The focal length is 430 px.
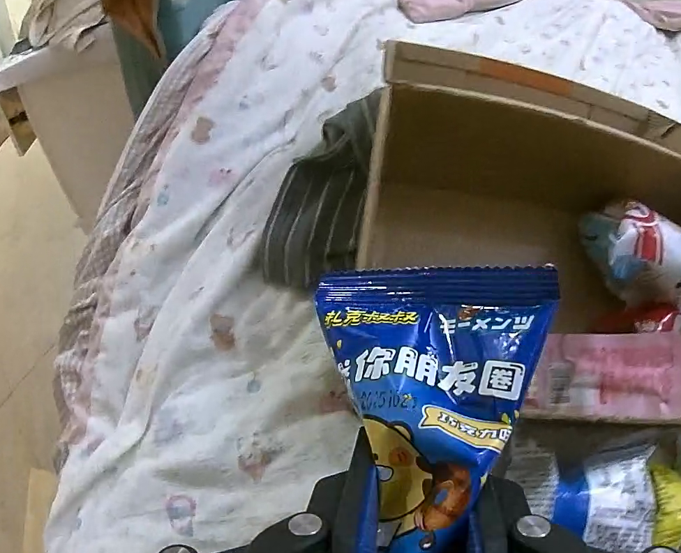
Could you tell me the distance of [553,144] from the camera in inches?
9.98

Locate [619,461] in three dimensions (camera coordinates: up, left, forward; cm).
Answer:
(-8.9, -13.6, 16.5)

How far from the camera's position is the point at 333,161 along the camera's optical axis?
318mm

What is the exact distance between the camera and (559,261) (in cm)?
30.4

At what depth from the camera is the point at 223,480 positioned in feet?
0.751

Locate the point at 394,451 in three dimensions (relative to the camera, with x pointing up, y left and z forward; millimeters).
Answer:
(-40, -12, 92)

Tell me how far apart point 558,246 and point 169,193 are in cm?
32.3

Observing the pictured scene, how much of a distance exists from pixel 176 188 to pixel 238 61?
156mm

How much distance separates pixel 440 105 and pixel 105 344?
0.292 m

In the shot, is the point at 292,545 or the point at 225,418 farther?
the point at 225,418

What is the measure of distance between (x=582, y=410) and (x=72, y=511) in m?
0.357

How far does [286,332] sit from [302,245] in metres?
0.062

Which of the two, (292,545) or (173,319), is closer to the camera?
(292,545)

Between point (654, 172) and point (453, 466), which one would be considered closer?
point (453, 466)

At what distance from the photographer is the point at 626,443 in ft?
0.584

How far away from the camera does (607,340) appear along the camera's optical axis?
9.63 inches

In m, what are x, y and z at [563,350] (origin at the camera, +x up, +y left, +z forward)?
(-0.048, -0.150, 0.260)

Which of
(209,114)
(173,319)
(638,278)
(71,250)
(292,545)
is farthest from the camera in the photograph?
(71,250)

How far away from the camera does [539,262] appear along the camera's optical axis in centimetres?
30.4

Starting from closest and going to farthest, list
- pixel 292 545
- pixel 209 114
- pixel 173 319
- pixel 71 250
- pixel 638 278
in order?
pixel 292 545, pixel 638 278, pixel 173 319, pixel 209 114, pixel 71 250

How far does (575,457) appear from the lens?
0.181 meters

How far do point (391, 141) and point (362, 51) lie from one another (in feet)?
1.033

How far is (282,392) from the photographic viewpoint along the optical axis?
10.30 inches
